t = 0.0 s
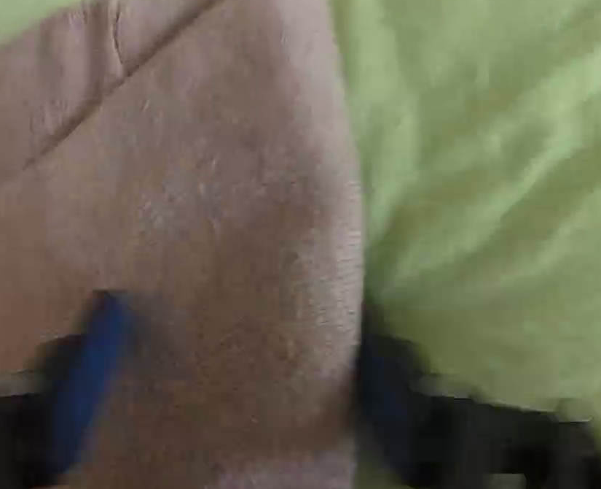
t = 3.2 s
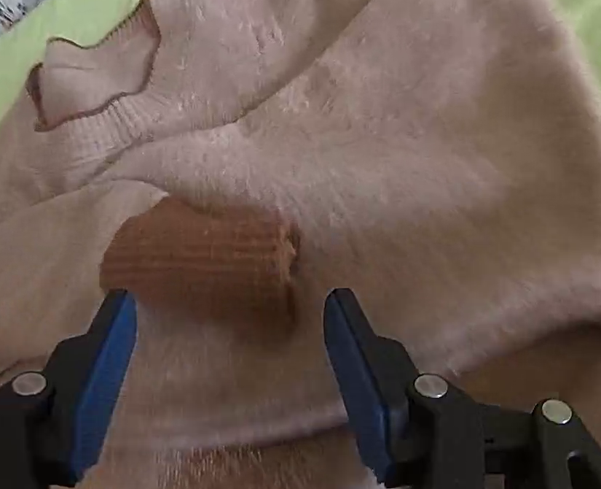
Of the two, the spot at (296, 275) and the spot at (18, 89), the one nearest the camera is the spot at (296, 275).
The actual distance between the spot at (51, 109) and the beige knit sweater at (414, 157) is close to 0.231 m.
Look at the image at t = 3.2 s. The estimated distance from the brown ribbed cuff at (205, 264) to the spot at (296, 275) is 0.031 m.
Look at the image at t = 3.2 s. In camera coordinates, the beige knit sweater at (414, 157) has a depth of 0.151 m.
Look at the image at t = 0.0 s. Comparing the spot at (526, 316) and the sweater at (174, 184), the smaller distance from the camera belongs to the spot at (526, 316).
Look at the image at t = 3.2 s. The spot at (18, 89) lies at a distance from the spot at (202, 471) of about 0.344 m.
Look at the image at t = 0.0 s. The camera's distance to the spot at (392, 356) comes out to 0.095 m.
